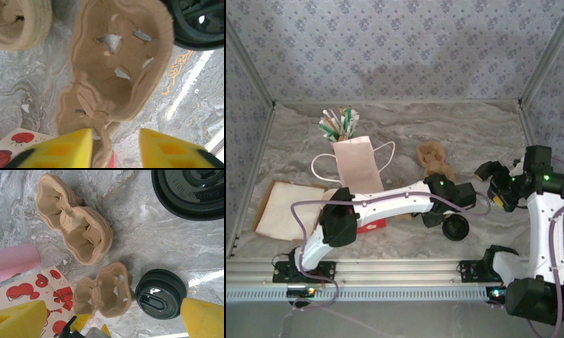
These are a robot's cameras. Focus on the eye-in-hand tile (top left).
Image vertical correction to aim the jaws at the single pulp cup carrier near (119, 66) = up
